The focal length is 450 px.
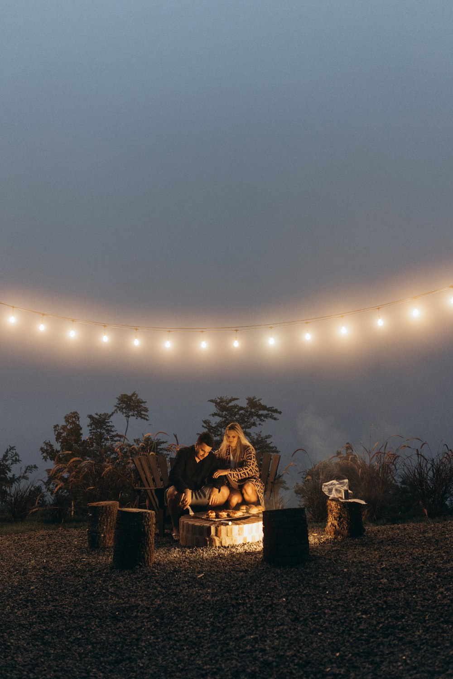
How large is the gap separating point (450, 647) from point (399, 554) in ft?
4.76

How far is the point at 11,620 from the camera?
8.27ft

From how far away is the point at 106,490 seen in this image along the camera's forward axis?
571 cm

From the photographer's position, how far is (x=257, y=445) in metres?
8.90

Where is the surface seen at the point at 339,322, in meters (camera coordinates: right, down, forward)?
(1.50, -0.23, 5.96)

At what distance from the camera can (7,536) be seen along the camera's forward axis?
4992 mm

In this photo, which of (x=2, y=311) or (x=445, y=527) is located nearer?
(x=445, y=527)

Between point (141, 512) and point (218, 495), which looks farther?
point (218, 495)

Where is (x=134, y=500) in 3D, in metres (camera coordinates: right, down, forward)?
(-1.18, 2.07, 5.79)

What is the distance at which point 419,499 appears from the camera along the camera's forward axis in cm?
544

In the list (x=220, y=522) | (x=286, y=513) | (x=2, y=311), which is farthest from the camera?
(x=2, y=311)

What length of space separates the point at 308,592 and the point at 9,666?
1574 mm

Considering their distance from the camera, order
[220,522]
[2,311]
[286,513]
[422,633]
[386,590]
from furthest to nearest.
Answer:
[2,311]
[220,522]
[286,513]
[386,590]
[422,633]

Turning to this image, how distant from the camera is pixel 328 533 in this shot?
4.25m

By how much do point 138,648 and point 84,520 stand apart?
4.34 m

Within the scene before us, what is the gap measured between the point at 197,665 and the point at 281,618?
0.54m

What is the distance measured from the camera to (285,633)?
2.17 metres

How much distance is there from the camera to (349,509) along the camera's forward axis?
4062 mm

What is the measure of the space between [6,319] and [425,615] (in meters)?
5.34

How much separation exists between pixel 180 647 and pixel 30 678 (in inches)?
25.6

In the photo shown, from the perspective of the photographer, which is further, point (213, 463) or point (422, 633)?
point (213, 463)

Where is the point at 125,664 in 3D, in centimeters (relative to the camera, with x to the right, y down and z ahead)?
(-45, 144, 201)

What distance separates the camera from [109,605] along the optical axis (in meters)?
2.62
